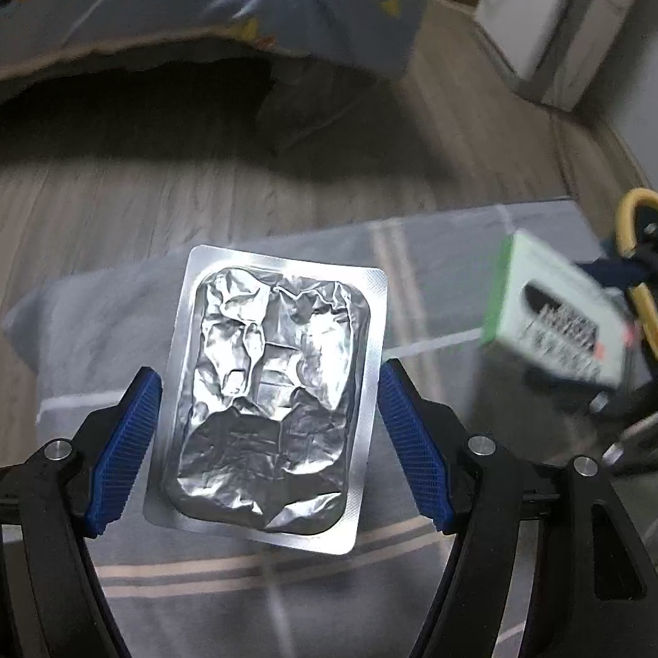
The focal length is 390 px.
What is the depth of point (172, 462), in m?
0.098
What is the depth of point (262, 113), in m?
0.629
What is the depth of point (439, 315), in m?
0.265
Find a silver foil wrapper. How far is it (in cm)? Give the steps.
Pixel: (266, 407)
Endpoints: (183, 389), (352, 413)
Size in the image = √((352 − 183)² + (413 − 389)²) = 171 px
True size ≈ 4.9 cm
Depth = focal length × true size / size in the image = 390 × 4.9 / 171 = 11.2 cm
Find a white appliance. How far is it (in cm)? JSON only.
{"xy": [549, 51], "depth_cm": 65.3}
